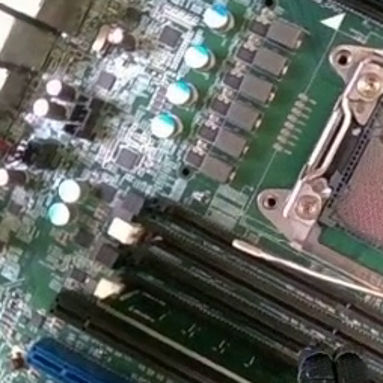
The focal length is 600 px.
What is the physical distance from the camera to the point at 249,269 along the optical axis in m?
0.21

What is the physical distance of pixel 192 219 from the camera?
0.687ft

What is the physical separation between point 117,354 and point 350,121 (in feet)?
0.40

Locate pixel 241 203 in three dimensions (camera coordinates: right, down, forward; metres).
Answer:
(0.018, 0.004, 0.211)

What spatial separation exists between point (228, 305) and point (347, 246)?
47mm

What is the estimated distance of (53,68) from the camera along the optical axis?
0.23m

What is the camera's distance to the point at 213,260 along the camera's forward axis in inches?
8.28

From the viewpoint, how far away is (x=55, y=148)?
22.5cm

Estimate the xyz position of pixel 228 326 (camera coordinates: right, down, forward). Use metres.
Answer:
(0.013, 0.048, 0.211)

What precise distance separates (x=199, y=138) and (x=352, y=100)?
2.17 inches

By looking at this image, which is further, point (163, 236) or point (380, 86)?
point (163, 236)

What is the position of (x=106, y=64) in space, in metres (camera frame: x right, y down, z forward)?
(-0.030, -0.046, 0.222)

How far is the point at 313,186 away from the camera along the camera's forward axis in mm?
199

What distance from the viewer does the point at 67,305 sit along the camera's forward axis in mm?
218

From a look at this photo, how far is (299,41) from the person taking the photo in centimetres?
20.1

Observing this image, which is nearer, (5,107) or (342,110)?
(342,110)

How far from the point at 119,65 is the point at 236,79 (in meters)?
0.04

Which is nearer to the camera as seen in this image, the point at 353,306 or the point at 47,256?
the point at 353,306

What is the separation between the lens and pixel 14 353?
0.23 meters

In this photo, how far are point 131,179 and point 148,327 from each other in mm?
58

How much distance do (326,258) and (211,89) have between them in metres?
0.07
